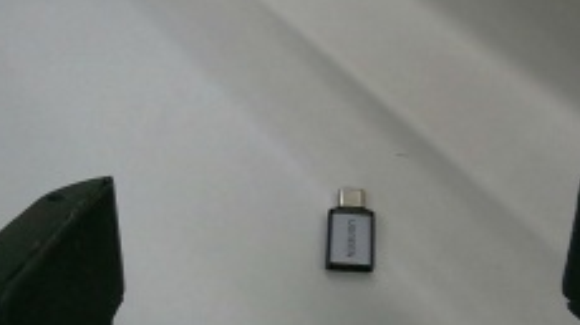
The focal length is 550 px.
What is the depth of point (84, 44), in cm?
20.9
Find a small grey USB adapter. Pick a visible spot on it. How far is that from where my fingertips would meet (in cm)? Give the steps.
Where the fingertips would meet: at (340, 200), depth ≈ 11.2 cm
Small grey USB adapter: at (351, 220), depth ≈ 16.7 cm
Forward = object depth − fingertip depth = 16.7 − 11.2 = 5.5 cm
Right of the fingertips ≈ 0.8 cm
Down from the fingertips ≈ 0.9 cm
Straight-line distance = √(forward² + right² + down²) = √(5.5² + 0.8² + 0.9²) = 5.6 cm
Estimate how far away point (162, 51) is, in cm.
20.7
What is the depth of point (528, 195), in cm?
17.5
